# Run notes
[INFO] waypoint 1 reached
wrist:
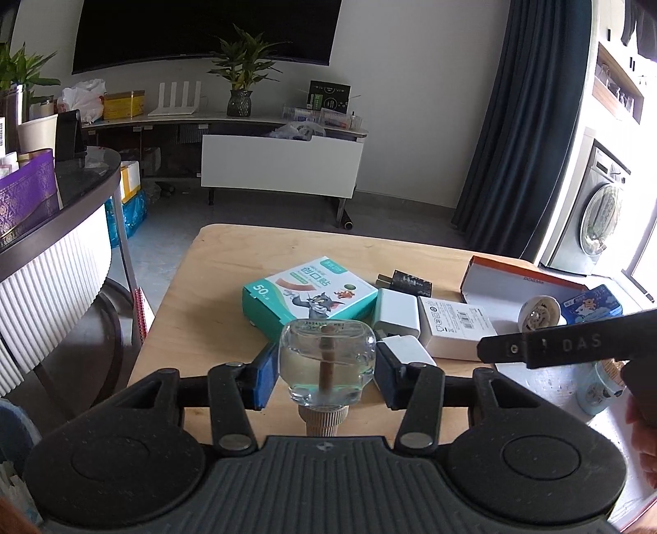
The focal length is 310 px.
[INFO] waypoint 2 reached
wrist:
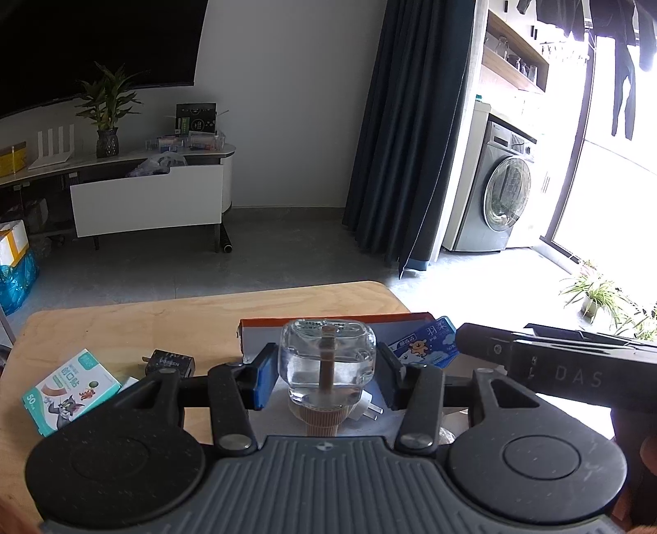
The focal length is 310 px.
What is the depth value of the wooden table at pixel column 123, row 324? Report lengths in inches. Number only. 12.6
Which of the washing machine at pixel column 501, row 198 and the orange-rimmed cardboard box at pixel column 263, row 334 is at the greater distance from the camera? washing machine
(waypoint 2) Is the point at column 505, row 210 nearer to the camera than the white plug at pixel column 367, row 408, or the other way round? white plug at pixel column 367, row 408
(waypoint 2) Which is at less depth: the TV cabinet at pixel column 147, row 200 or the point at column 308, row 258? TV cabinet at pixel column 147, row 200
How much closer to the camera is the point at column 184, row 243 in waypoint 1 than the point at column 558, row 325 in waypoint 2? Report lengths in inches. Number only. 7.0
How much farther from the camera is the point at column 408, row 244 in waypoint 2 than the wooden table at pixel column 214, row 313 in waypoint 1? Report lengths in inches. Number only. 38.6
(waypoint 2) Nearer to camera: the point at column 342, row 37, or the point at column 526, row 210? point at column 342, row 37
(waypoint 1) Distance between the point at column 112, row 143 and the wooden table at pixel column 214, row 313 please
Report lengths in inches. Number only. 51.9
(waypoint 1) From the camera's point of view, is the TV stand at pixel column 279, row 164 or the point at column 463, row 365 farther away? TV stand at pixel column 279, row 164
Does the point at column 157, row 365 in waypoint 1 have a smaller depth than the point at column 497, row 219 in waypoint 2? Yes
